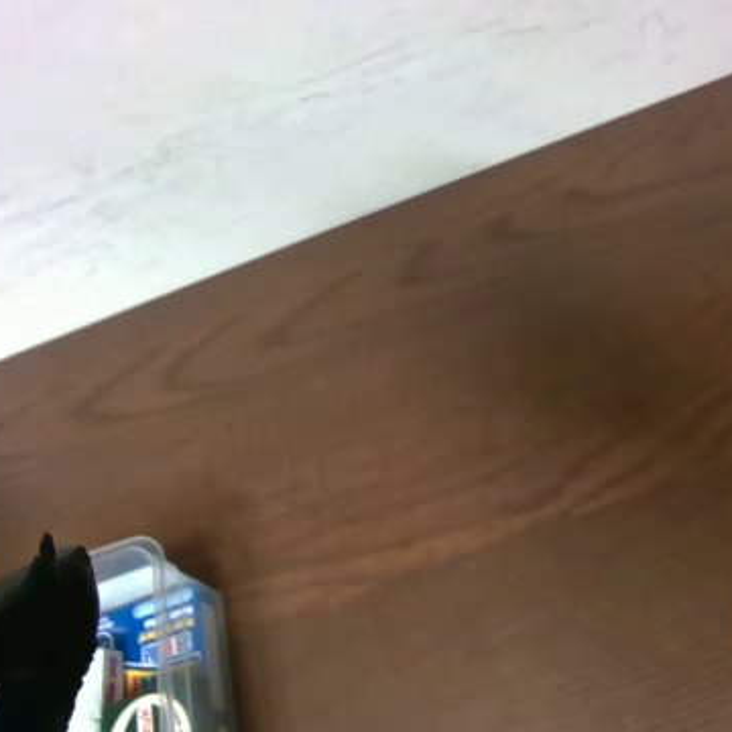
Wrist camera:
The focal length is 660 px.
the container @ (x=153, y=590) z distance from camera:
0.42 meters
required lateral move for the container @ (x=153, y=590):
Left
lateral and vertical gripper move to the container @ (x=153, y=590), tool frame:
Left by 0.17 meters, down by 0.24 meters
